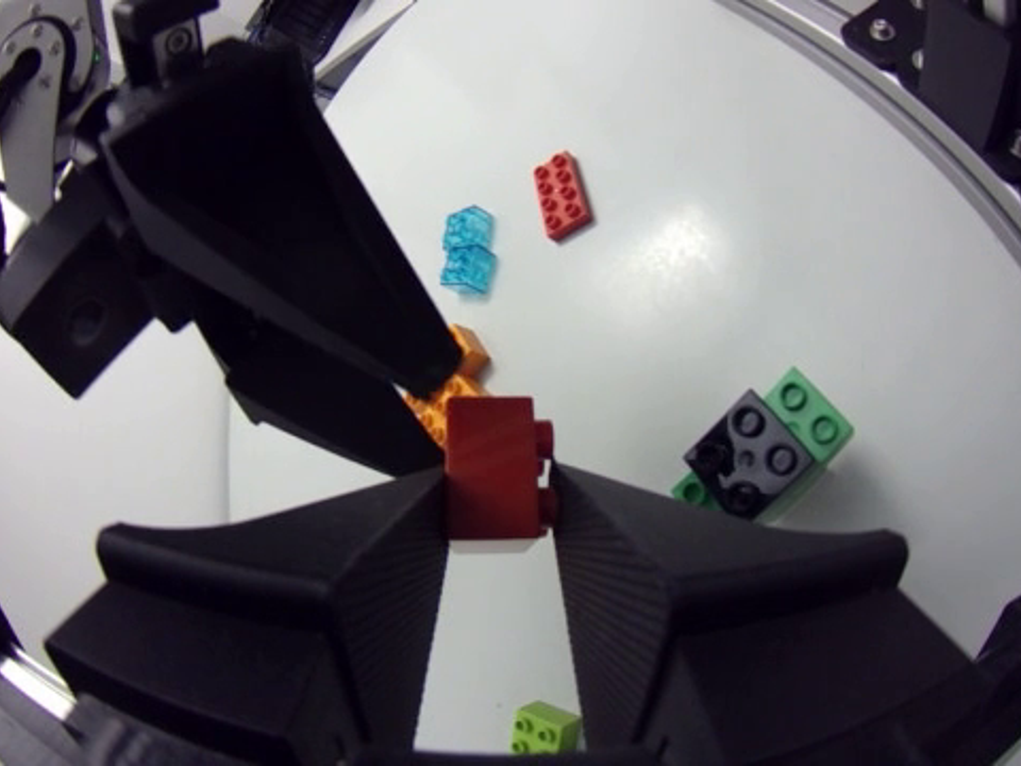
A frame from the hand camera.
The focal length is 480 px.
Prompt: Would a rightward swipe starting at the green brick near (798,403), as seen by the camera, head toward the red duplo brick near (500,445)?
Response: no

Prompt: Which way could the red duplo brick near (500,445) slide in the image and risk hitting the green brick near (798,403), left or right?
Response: right

